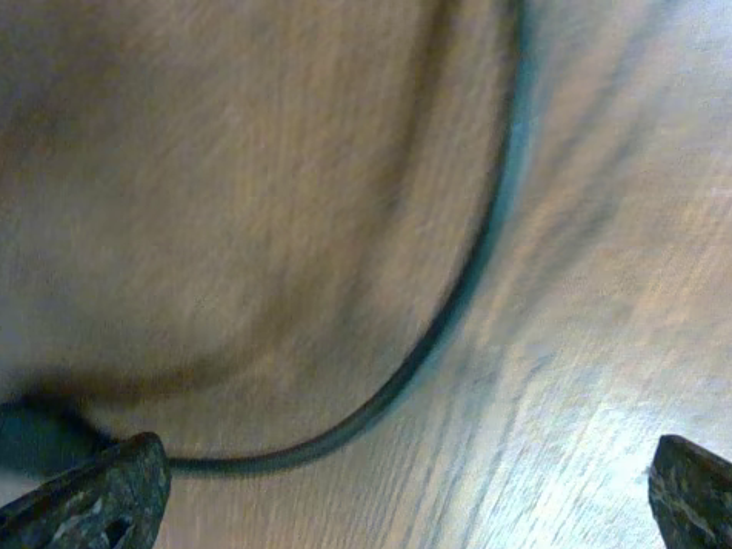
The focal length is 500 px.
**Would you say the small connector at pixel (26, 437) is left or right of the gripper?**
Left

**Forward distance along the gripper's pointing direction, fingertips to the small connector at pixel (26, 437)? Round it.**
5 cm

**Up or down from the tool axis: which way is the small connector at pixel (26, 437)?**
Down

